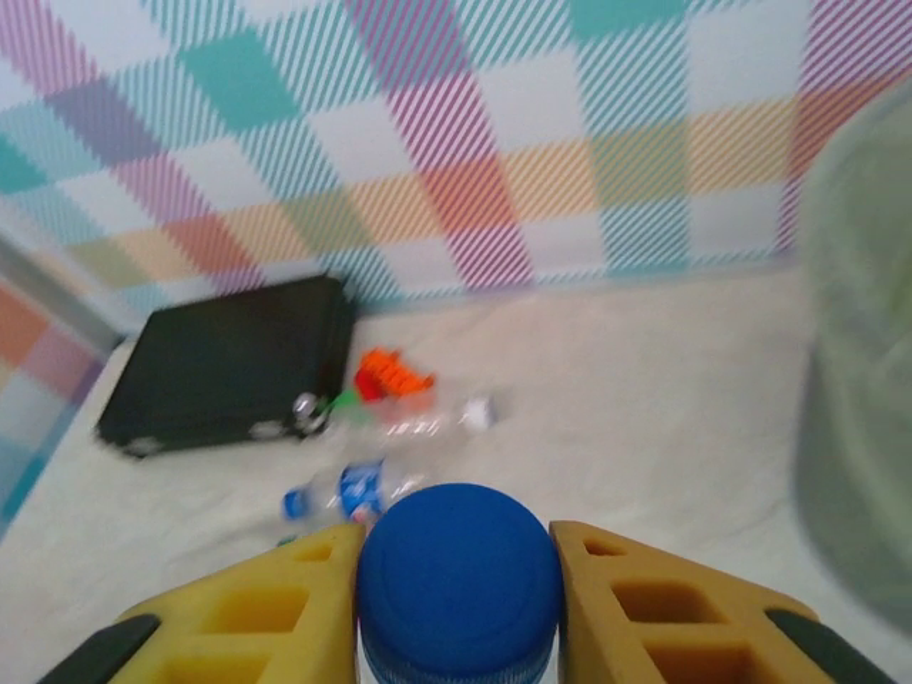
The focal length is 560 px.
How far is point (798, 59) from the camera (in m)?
0.448
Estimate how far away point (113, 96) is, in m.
0.555
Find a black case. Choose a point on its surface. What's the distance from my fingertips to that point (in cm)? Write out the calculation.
Where the fingertips would meet: at (458, 555), depth ≈ 9.3 cm
Black case: at (242, 366), depth ≈ 63.7 cm
Ahead = object depth - fingertip depth = 63.7 - 9.3 = 54.4 cm
Right of the fingertips ≈ -23.7 cm
Down from the fingertips ≈ -0.9 cm
Straight-line distance = √(ahead² + right² + down²) = √(54.4² + (-23.7)² + (-0.9)²) = 59.3 cm
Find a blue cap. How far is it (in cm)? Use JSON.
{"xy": [460, 587], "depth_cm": 7.6}
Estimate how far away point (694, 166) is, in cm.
53.5
